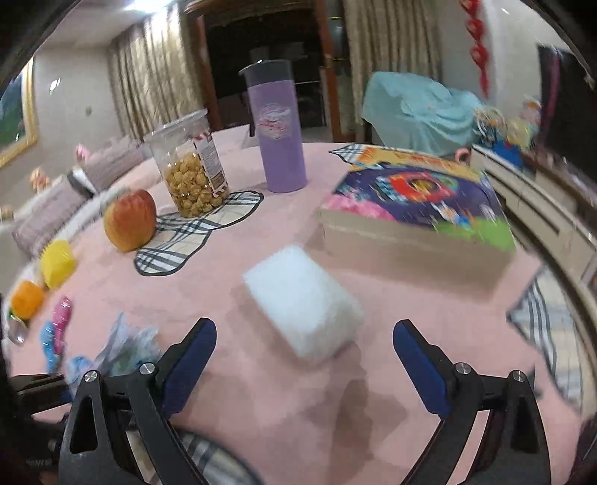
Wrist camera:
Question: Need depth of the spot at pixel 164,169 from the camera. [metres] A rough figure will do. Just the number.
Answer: 0.28

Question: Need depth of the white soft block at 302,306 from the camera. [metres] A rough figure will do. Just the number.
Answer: 0.13

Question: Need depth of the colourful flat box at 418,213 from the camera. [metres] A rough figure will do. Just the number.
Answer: 0.17

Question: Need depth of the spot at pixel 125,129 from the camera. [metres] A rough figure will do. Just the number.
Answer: 1.83

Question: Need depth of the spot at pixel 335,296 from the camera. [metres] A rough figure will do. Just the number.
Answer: 0.13

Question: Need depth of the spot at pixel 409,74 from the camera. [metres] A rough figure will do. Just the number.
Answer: 1.54

